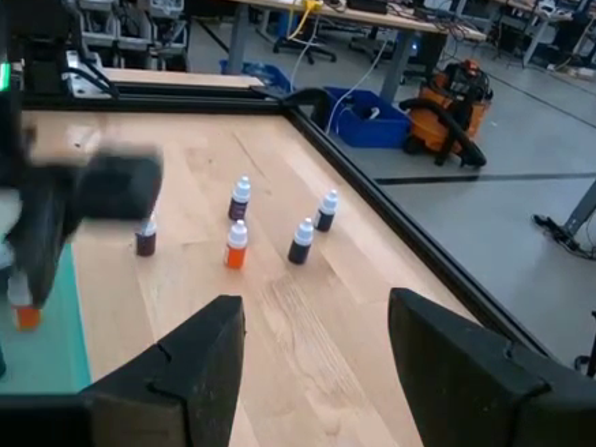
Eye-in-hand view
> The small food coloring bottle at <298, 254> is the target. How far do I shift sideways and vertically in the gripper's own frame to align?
Move the gripper 1 centimeter right and 12 centimeters down.
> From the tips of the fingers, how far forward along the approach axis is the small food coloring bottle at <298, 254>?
Looks like 30 centimeters.
